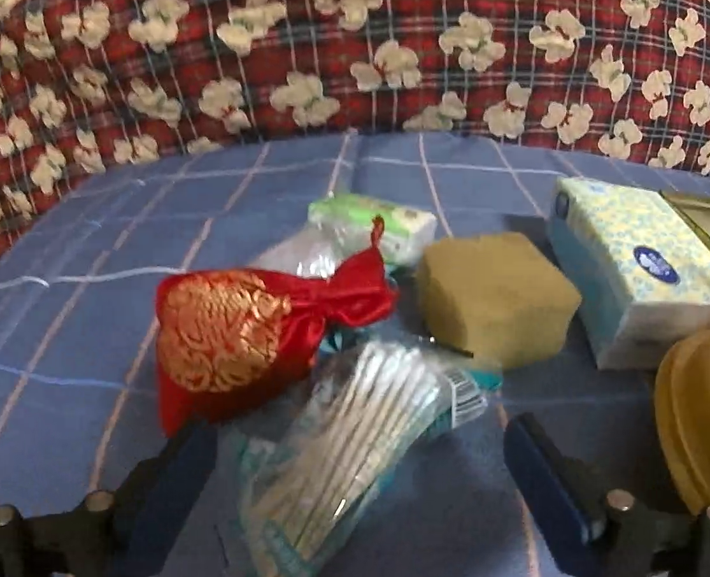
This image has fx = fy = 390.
the point at (171,36) or the point at (282,441) nearer to camera
The point at (282,441)
Compute the depth of the point at (538,471) in camera coordinates. Give it in cm.
7.9 cm
Give me the depth of the point at (133,277). Give it in cm.
24.3 cm
Need depth of the point at (685,309) from the camera. Give it in cm.
13.5 cm
